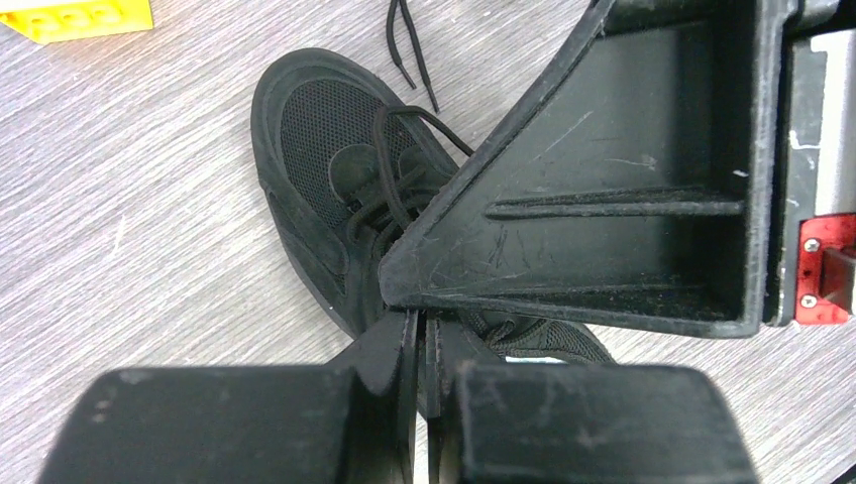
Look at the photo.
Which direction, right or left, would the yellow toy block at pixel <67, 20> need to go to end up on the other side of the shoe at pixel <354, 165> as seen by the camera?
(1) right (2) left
(1) right
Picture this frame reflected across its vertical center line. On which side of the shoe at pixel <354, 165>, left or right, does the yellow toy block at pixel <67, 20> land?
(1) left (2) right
(2) right
